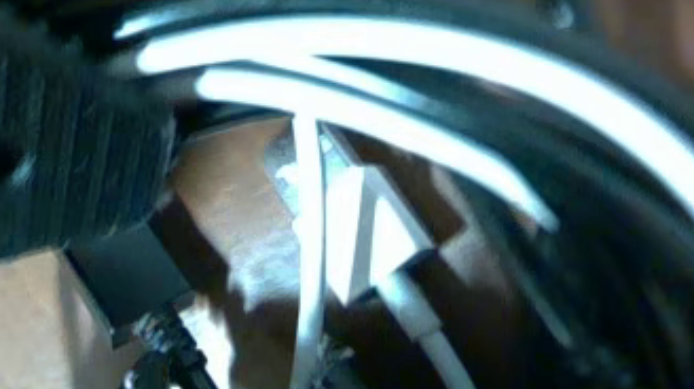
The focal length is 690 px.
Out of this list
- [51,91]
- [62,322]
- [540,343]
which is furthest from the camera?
[62,322]

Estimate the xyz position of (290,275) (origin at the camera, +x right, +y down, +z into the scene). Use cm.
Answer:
(-0.8, 1.2, 10.2)

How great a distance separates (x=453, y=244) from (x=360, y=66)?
33 millimetres

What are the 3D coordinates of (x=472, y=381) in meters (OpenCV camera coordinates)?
(0.016, 0.024, 0.093)

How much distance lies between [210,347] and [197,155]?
3.0 cm

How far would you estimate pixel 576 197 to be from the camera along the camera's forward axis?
7.1cm

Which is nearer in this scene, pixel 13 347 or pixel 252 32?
pixel 252 32

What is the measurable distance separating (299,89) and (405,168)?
29 mm

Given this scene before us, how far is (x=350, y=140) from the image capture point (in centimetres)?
9.7

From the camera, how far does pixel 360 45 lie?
6.5 cm

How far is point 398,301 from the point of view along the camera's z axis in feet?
0.303

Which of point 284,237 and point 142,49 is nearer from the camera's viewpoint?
point 142,49

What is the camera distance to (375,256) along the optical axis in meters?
0.092

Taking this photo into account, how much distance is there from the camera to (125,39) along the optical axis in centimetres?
6.6

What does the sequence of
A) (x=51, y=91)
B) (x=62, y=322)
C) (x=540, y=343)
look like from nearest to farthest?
(x=51, y=91) < (x=540, y=343) < (x=62, y=322)

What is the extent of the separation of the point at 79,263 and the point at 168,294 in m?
0.015

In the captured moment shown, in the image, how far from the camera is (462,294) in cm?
9.3

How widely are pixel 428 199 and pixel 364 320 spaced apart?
0.019 meters

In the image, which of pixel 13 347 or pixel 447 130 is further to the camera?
pixel 13 347

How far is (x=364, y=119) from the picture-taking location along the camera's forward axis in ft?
0.236

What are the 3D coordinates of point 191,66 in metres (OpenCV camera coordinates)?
(-0.016, -0.013, 0.068)

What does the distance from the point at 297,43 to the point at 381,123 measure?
1.3 centimetres

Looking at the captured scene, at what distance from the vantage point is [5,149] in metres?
0.064
